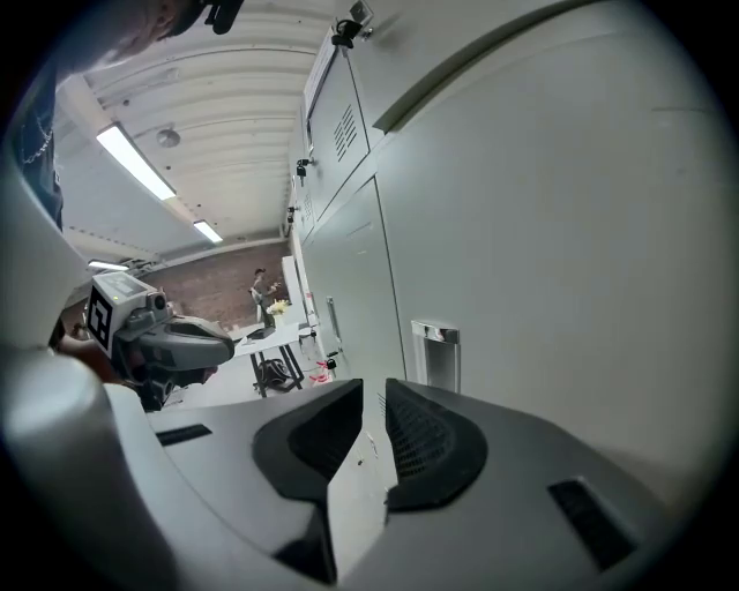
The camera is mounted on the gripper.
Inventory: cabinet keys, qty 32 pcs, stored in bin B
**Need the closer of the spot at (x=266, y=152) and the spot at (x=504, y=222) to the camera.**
the spot at (x=504, y=222)

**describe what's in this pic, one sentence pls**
A fisheye wrist-camera view shows dark-tipped gripper jaws in front of grey metal lockers, with another gripper device at left and a person near a table in the background.

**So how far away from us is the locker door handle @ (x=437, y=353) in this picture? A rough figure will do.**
about 14 centimeters

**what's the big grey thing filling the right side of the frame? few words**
Grey metal lockers

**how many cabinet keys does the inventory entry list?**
The entry lists 32 pcs of cabinet keys.

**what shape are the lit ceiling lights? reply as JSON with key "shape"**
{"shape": "long rectangle"}

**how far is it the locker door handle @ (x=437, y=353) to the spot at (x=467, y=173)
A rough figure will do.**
about 14 centimeters

